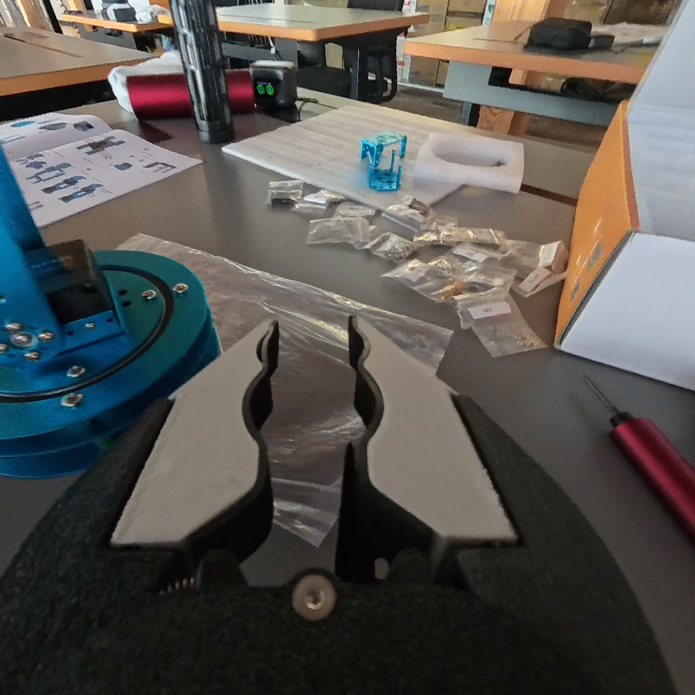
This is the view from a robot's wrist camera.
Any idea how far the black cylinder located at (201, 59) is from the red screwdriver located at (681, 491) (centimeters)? It's about 63.5cm.
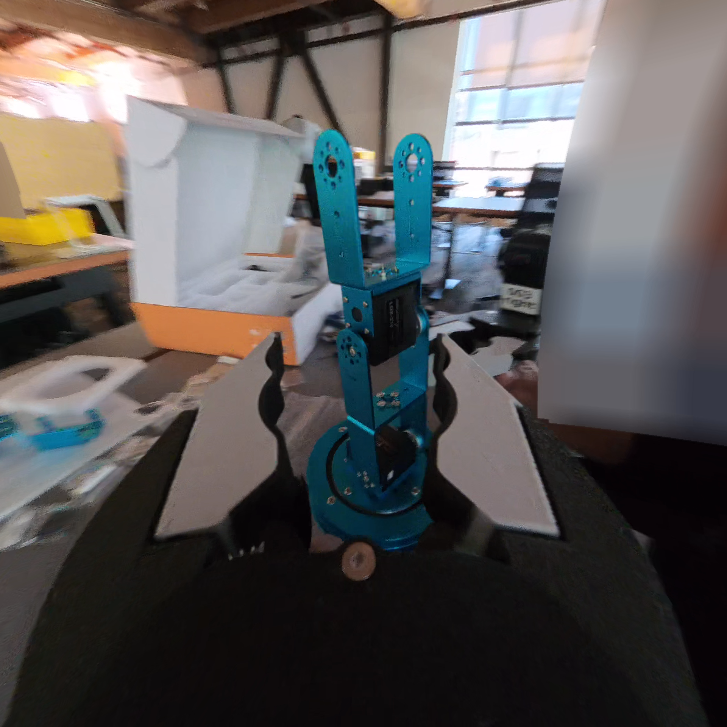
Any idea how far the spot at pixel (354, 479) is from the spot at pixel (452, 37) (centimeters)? It's about 695.4cm.
